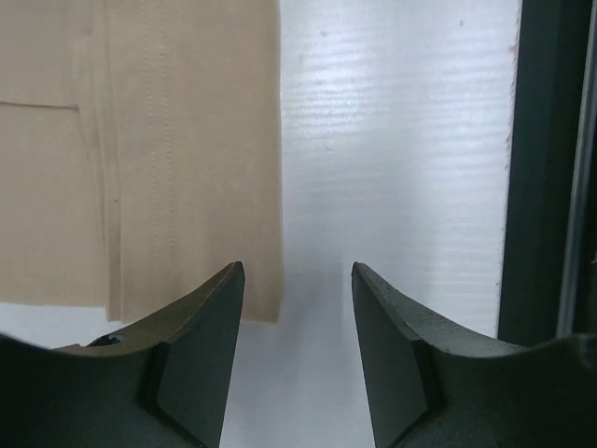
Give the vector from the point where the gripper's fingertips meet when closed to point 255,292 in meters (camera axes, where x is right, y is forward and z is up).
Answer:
(-0.021, 0.026, -0.013)

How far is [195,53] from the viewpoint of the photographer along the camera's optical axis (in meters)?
0.157

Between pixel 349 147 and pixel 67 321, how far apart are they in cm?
17.1

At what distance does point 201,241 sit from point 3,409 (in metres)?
0.141

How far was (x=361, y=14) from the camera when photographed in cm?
15.1

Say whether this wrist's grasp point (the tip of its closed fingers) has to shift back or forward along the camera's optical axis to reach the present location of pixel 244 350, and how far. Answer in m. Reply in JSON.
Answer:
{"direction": "forward", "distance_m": 0.037}

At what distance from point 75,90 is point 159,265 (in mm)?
90

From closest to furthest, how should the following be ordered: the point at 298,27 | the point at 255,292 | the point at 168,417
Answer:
the point at 168,417, the point at 298,27, the point at 255,292

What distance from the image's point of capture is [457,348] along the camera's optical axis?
0.221 feet

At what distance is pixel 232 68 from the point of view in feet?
0.515

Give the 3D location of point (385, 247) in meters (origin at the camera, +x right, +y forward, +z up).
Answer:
(0.038, 0.167, -0.009)

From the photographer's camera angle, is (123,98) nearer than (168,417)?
No

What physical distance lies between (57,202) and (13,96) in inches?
2.05

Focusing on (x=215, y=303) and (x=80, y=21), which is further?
(x=80, y=21)

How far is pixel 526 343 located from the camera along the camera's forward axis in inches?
6.68

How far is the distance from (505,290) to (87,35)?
0.221m

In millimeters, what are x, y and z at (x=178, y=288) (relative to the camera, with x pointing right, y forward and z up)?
(-61, 180, -30)

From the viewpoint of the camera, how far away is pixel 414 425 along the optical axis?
6.9 centimetres

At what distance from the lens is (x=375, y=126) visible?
158 mm

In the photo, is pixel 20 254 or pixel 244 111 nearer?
pixel 244 111

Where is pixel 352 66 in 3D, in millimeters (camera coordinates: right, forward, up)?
(21, 155, 69)

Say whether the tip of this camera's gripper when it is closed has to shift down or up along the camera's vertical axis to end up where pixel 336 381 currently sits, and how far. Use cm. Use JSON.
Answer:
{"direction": "down", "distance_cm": 6.0}

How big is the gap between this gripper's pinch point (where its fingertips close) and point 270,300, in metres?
0.035

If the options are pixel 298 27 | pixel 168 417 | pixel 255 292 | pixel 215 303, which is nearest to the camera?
pixel 168 417

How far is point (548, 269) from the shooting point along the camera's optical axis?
163mm

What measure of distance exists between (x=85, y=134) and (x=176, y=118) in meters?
0.046

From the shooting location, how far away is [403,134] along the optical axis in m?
0.158
